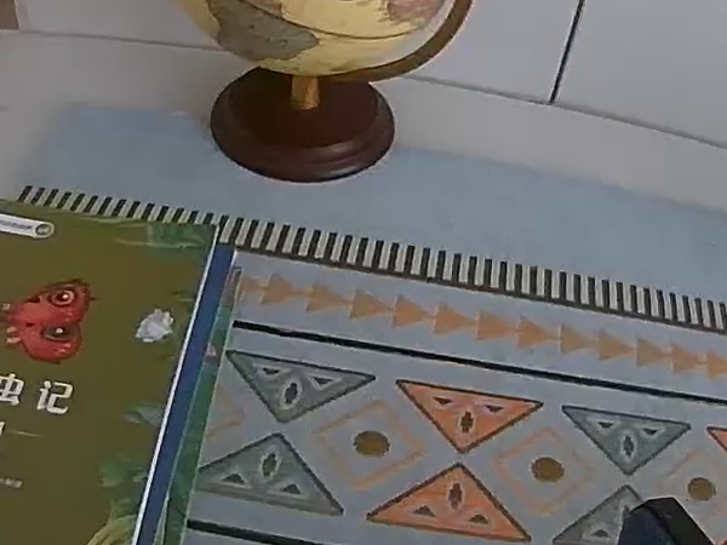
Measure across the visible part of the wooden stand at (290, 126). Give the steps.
Physical span ≈ 13.7 cm
Edge pixels: (211, 116), (393, 140)
Span in the image = √((393 - 211)² + (140 - 116)²) = 184 px
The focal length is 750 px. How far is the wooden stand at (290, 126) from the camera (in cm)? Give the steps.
Distance from the camera = focal length × physical span / span in the image = 750 × 13.7 / 184 = 55.8 cm
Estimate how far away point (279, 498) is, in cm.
37.4
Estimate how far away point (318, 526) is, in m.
0.37
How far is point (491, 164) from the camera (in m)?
0.55
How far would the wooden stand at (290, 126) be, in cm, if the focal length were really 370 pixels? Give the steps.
Distance from the camera = focal length × physical span / span in the image = 370 × 13.7 / 184 = 27.5 cm
